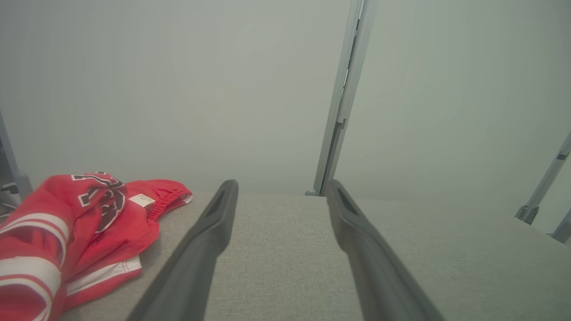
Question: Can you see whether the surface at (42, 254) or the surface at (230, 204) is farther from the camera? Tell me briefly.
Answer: It would be the surface at (42, 254).

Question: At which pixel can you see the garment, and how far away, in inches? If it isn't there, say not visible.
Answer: (66, 231), 7.5 inches

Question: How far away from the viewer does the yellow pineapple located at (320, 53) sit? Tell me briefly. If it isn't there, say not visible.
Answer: not visible

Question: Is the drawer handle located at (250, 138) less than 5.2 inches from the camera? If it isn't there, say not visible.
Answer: not visible

